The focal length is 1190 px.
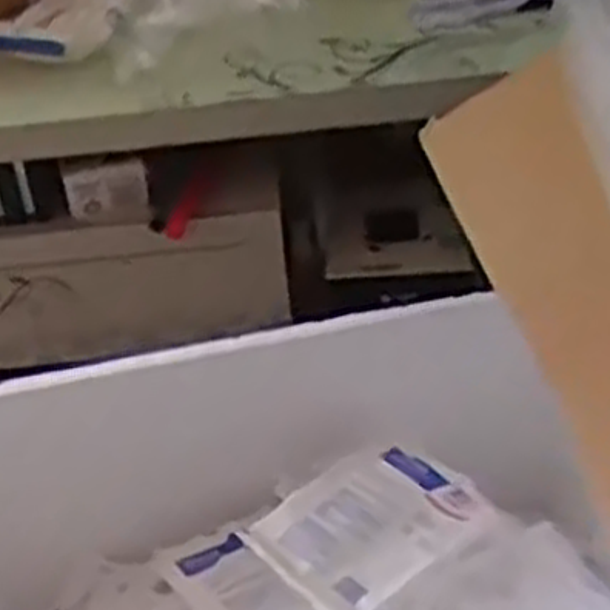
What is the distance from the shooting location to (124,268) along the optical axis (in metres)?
1.20

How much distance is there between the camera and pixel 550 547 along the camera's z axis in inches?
37.23

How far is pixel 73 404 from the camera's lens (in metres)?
0.97

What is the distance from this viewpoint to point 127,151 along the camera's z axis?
3.732ft

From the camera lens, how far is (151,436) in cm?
100.2

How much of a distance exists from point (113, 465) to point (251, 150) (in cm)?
33.7

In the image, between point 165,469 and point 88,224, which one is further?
point 88,224

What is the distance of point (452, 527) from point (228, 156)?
43.5 cm

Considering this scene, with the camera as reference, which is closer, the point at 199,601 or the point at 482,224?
the point at 482,224

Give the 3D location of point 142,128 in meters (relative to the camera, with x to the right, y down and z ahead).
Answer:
(-0.153, -0.164, 1.132)

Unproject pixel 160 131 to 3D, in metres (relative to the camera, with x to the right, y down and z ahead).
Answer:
(-0.134, -0.160, 1.125)

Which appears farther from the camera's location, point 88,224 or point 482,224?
point 88,224

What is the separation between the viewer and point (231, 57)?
1.14m

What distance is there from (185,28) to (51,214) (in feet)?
0.72

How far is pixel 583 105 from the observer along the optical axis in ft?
2.51

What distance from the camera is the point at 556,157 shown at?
0.74 m

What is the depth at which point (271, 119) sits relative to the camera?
112.4 centimetres

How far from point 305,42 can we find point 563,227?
48.9cm

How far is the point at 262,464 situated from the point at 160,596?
141 millimetres

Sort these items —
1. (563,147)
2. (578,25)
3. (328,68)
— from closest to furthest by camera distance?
(563,147) → (578,25) → (328,68)

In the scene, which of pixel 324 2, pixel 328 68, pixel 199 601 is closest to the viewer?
pixel 199 601

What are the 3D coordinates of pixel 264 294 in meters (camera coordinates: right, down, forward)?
(-0.041, -0.009, 1.208)

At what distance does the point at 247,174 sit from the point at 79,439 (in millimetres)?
321
